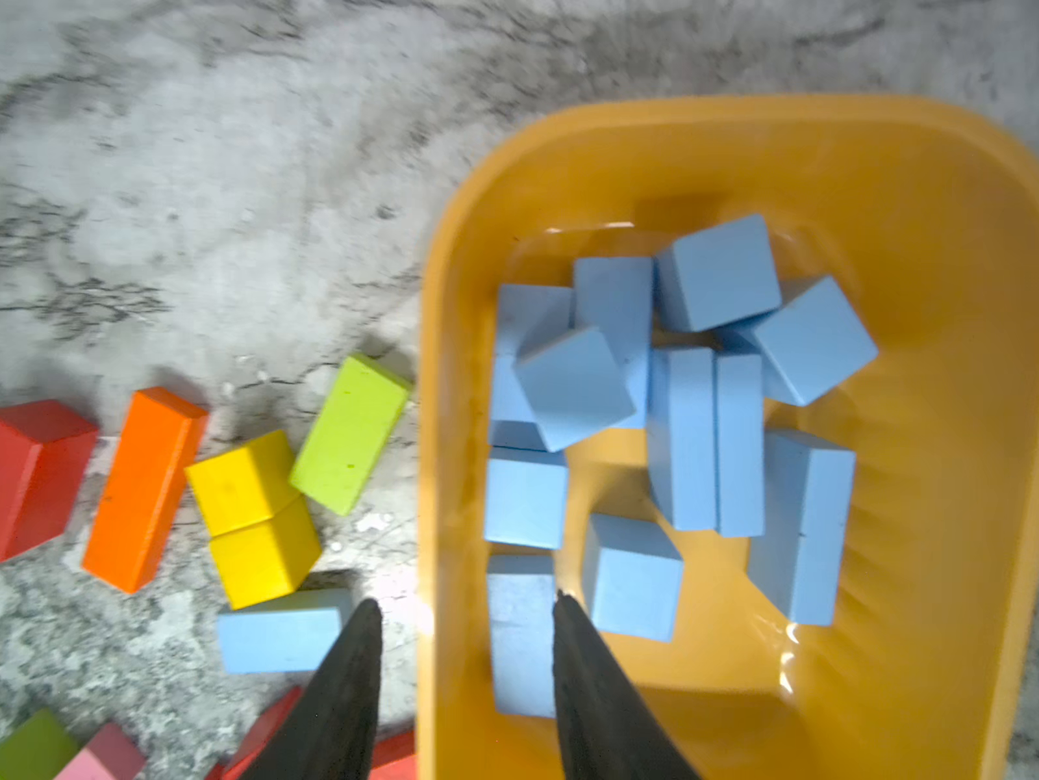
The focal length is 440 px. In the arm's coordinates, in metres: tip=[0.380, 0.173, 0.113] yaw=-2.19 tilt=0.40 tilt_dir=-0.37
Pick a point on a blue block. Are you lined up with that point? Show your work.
Blue block: at (715, 269)
Spot straight below the gripper: (490, 509)
Error right in the picture: about 0.075 m
Error up in the picture: about 0.081 m
Picture right, in the arm's axes = (cos(yaw), sin(yaw)) = (cos(-2.19), sin(-2.19)) = (-0.580, -0.814)
Picture up, in the arm's axes = (-sin(yaw), cos(yaw)) = (0.814, -0.580)
Move = error right * picture right + error up * picture up = 0.075 * (-0.580, -0.814) + 0.081 * (0.814, -0.580) = (0.022, -0.108) m
Target = tip + move = (0.380, 0.173) + (0.022, -0.108) = (0.402, 0.065) m
Distance to move = sqrt(0.022^2 + (-0.108)^2) = 0.110 m
Lined up (within 0.02 m)? 0.110 >= 0.02, so no
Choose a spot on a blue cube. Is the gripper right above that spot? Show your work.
Blue cube: at (525, 480)
Spot straight below the gripper: (490, 509)
Error right in the picture: about 0.013 m
Error up in the picture: about 0.011 m
Picture right, in the arm's axes = (cos(yaw), sin(yaw)) = (cos(-2.19), sin(-2.19)) = (-0.580, -0.814)
Picture up, in the arm's axes = (-sin(yaw), cos(yaw)) = (0.814, -0.580)
Move = error right * picture right + error up * picture up = 0.013 * (-0.580, -0.814) + 0.011 * (0.814, -0.580) = (0.001, -0.017) m
Target = tip + move = (0.380, 0.173) + (0.001, -0.017) = (0.381, 0.156) m
Distance to move = sqrt(0.001^2 + (-0.017)^2) = 0.017 m
Lined up (within 0.02 m)? 0.017 < 0.02, so yes
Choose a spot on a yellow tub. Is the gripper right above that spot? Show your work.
Yellow tub: at (902, 199)
Spot straight below the gripper: (490, 509)
Error right in the picture: about 0.123 m
Error up in the picture: about 0.099 m
Picture right, in the arm's axes = (cos(yaw), sin(yaw)) = (cos(-2.19), sin(-2.19)) = (-0.580, -0.814)
Picture up, in the arm's axes = (-sin(yaw), cos(yaw)) = (0.814, -0.580)
Move = error right * picture right + error up * picture up = 0.123 * (-0.580, -0.814) + 0.099 * (0.814, -0.580) = (0.009, -0.158) m
Target = tip + move = (0.380, 0.173) + (0.009, -0.158) = (0.389, 0.015) m
Distance to move = sqrt(0.009^2 + (-0.158)^2) = 0.158 m
Lined up (within 0.02 m)? 0.158 >= 0.02, so no
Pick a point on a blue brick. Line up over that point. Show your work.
Blue brick: at (634, 561)
Spot straight below the gripper: (490, 509)
Error right in the picture: about 0.053 m
Error up in the picture: about -0.016 m
Picture right, in the arm's axes = (cos(yaw), sin(yaw)) = (cos(-2.19), sin(-2.19)) = (-0.580, -0.814)
Picture up, in the arm's axes = (-sin(yaw), cos(yaw)) = (0.814, -0.580)
Move = error right * picture right + error up * picture up = 0.053 * (-0.580, -0.814) + (-0.016) * (0.814, -0.580) = (-0.044, -0.034) m
Target = tip + move = (0.380, 0.173) + (-0.044, -0.034) = (0.336, 0.139) m
Distance to move = sqrt((-0.044)^2 + (-0.034)^2) = 0.056 m
Lined up to begin with (within 0.02 m)? 0.056 >= 0.02, so no
